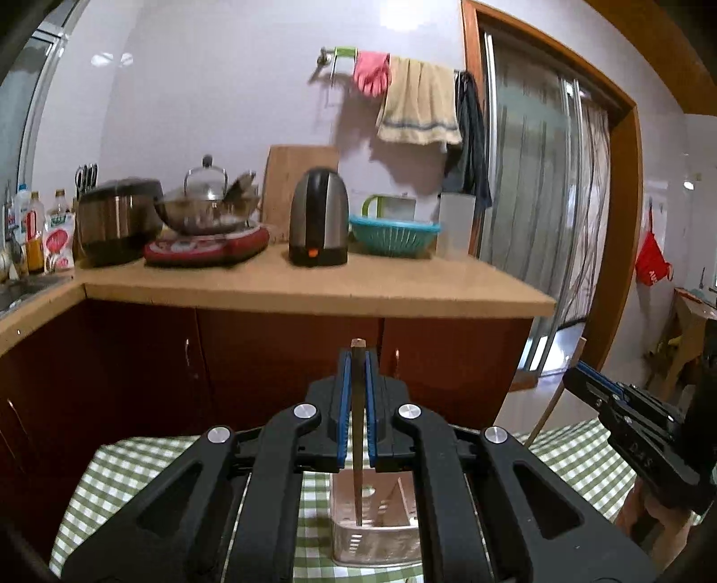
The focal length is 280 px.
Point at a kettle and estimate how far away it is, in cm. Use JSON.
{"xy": [319, 203], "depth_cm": 57.3}
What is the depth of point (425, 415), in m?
0.074
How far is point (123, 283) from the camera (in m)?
0.436
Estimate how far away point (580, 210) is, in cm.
115.6
